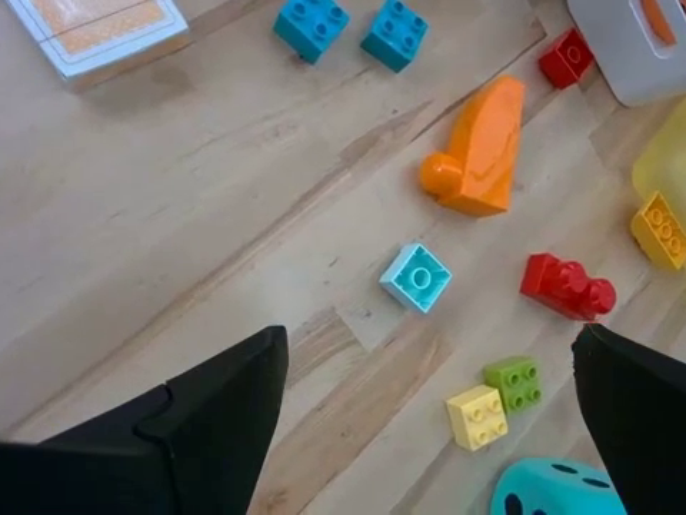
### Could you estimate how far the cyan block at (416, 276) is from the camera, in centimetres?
29.3

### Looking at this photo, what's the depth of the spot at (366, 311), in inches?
11.7

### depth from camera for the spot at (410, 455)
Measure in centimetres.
30.0

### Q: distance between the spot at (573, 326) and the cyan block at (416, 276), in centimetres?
15.8

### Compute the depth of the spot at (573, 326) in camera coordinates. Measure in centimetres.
35.5

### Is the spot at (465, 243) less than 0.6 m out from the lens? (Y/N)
Y

